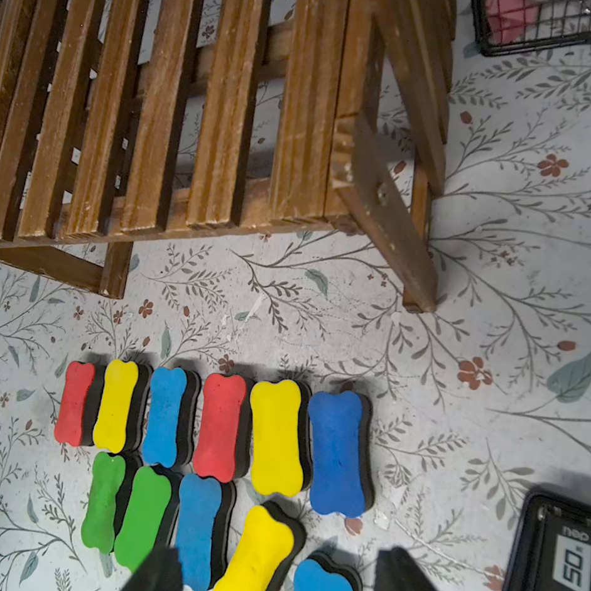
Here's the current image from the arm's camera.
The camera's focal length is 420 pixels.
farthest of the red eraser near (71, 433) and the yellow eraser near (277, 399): the red eraser
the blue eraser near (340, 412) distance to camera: 27 cm
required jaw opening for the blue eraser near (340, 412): 4 cm
